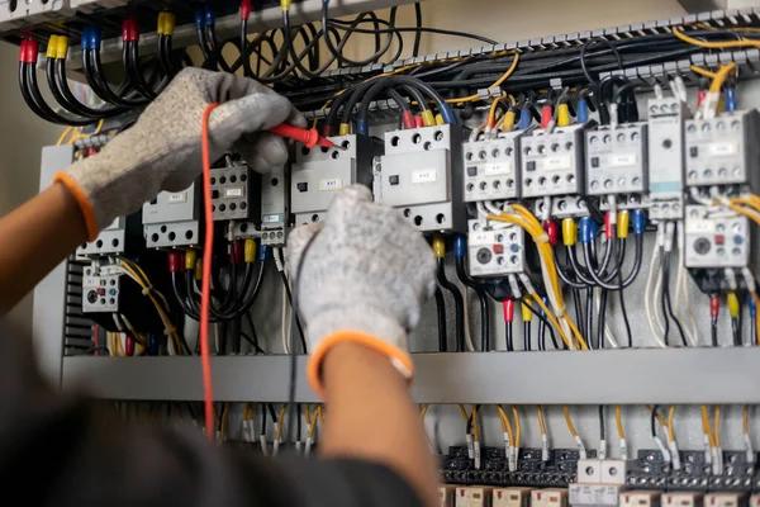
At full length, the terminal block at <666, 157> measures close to 85 millimetres.
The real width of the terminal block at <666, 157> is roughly 24 millimetres.
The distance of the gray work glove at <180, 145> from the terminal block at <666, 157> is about 349 millimetres.
